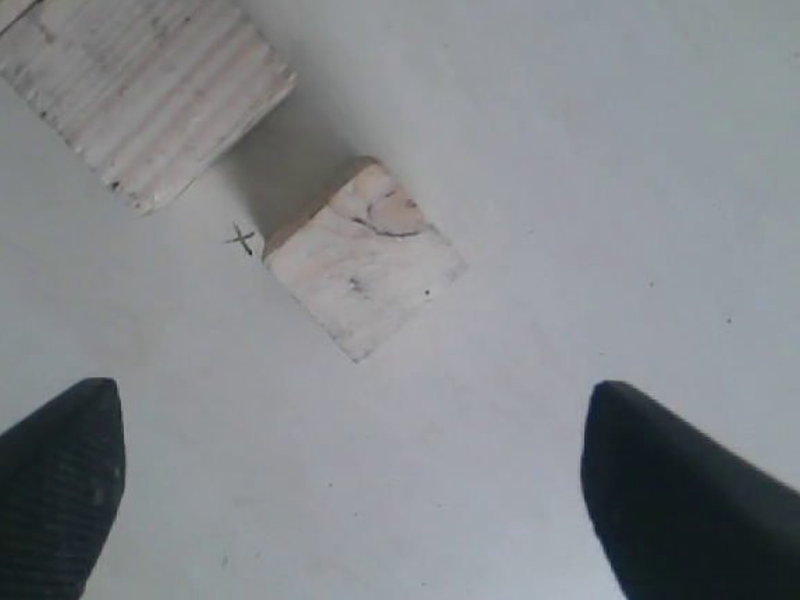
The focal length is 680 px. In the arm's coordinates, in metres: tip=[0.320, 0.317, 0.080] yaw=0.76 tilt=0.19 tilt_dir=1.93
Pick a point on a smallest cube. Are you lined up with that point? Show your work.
Smallest cube: pixel (365, 254)
Spot straight below the gripper: (330, 320)
Gap right in the image ≈ 0.009 m
Gap up in the image ≈ 0.018 m
Image right, in the arm's axes = (cos(yaw), sin(yaw)) = (cos(0.76), sin(0.76)) = (0.725, 0.689)
Image up, in the arm's axes = (-sin(yaw), cos(yaw)) = (-0.689, 0.725)
Move = gap right · image right + gap up · image up = 0.009 · (0.725, 0.689) + 0.018 · (-0.689, 0.725) = (-0.006, 0.019) m
New position = tip + move = (0.320, 0.317) + (-0.006, 0.019) = (0.314, 0.336) m
Length of the move = √((-0.006)² + 0.019²) = 0.01992 m
Lined up (within 0.02 m)? 0.01992 < 0.02, so yes
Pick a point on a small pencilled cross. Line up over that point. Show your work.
Small pencilled cross: pixel (240, 238)
Spot straight below the gripper: (330, 320)
Gap right in the image ≈ -0.026 m
Gap up in the image ≈ 0.015 m
Image right, in the arm's axes = (cos(yaw), sin(yaw)) = (cos(0.76), sin(0.76)) = (0.725, 0.689)
Image up, in the arm's axes = (-sin(yaw), cos(yaw)) = (-0.689, 0.725)
Move = gap right · image right + gap up · image up = -0.026 · (0.725, 0.689) + 0.015 · (-0.689, 0.725) = (-0.029, -0.007) m
New position = tip + move = (0.320, 0.317) + (-0.029, -0.007) = (0.291, 0.310) m
Length of the move = √((-0.029)² + (-0.007)²) = 0.030 m
Lined up before the move (within 0.02 m)? 0.030 ≥ 0.02, so no
